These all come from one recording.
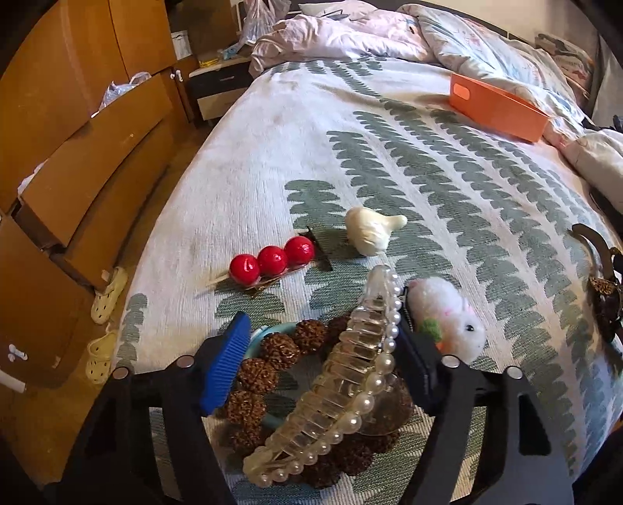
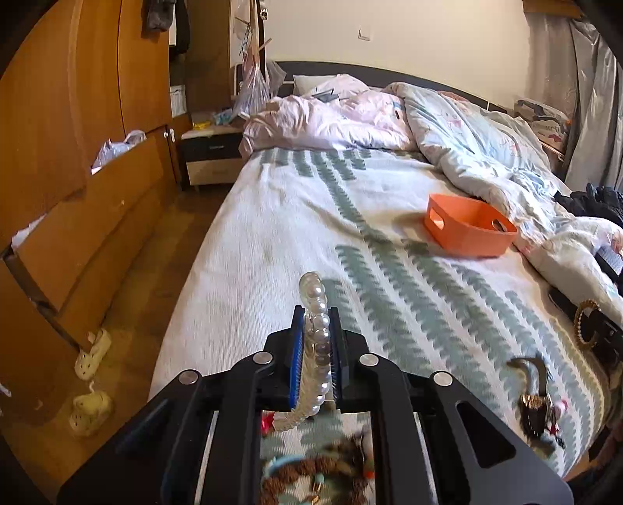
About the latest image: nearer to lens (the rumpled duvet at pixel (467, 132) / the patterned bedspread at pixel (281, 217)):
patterned bedspread
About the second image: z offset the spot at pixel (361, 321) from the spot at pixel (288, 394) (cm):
24
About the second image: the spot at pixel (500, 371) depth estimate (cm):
21
